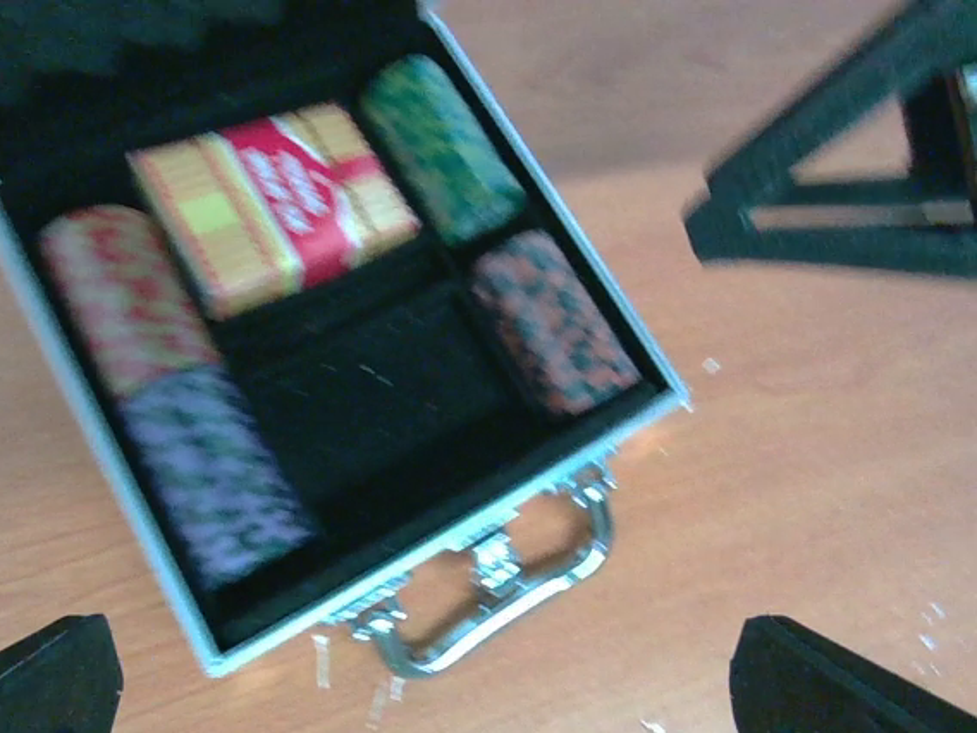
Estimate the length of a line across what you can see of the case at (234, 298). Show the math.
Physical span ≈ 20.7 cm
Edge pixels: (62, 389), (523, 146)
Apparent span = √((523 − 62)² + (389 − 146)²) = 521 px
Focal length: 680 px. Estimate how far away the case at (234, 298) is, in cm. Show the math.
Depth = focal length × physical span ÷ apparent span = 680 × 20.7 ÷ 521 = 27.0 cm
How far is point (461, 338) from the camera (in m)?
0.289
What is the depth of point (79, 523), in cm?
25.1
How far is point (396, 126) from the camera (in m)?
0.279
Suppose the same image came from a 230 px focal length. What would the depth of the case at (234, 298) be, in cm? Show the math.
Depth = focal length × physical span ÷ apparent span = 230 × 20.7 ÷ 521 = 9.1 cm
